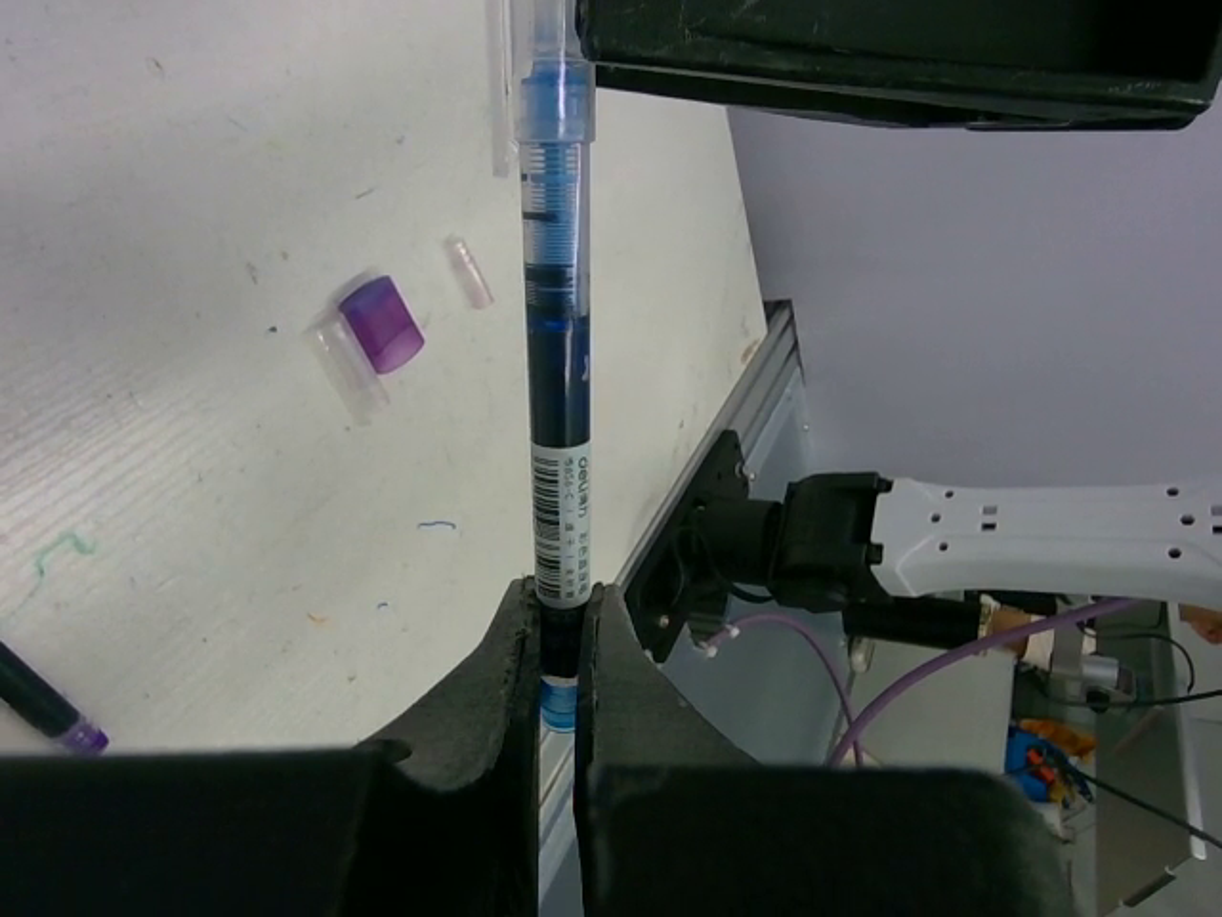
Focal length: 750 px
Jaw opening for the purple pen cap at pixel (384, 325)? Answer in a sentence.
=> It measures about 2.4 cm.
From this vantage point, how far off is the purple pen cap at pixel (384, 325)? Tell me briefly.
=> Roughly 29.5 cm.
